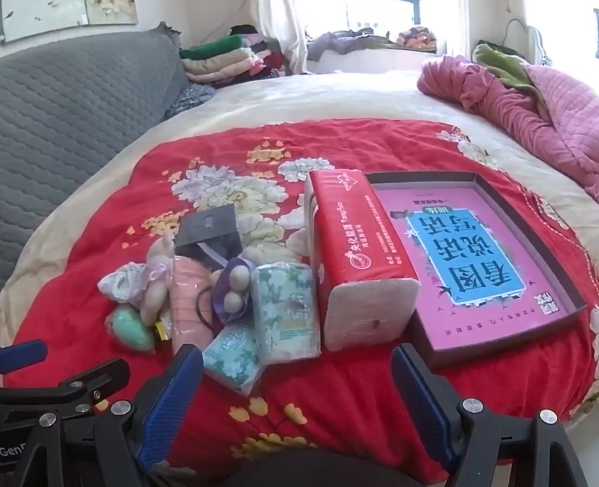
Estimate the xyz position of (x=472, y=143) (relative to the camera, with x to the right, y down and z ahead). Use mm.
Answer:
(414, -250, 572)

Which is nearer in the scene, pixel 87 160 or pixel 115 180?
pixel 115 180

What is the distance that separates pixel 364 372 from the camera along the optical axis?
0.224 m

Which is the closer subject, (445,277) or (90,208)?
(445,277)

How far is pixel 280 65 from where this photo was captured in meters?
2.164

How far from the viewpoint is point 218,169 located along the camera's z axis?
0.584 meters

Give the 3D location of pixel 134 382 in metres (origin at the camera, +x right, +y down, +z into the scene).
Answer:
(-0.164, 0.132, 0.224)

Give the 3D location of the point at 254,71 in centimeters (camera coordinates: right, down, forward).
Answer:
(-30.3, -119.2, 170.7)

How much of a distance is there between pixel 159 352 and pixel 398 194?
0.386 metres

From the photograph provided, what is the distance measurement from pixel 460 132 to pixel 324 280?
715mm

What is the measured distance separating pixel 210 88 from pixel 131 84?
61.9 cm

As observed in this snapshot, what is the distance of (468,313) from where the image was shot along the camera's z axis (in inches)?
9.84

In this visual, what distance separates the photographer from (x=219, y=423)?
20.3cm

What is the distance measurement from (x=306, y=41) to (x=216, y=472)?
313.8cm

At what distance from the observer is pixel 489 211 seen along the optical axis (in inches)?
15.03

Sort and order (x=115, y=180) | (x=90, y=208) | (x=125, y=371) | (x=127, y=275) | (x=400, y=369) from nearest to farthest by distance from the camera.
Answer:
(x=400, y=369), (x=125, y=371), (x=127, y=275), (x=90, y=208), (x=115, y=180)

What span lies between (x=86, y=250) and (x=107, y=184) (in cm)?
32.6

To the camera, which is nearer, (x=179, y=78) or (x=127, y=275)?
(x=127, y=275)

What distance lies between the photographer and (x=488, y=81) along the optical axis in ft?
2.512

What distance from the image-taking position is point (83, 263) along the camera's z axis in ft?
1.246

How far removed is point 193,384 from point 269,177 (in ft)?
1.518

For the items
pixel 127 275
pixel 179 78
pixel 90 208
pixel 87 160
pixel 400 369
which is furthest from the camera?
pixel 179 78

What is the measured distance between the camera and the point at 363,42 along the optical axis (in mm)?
2346
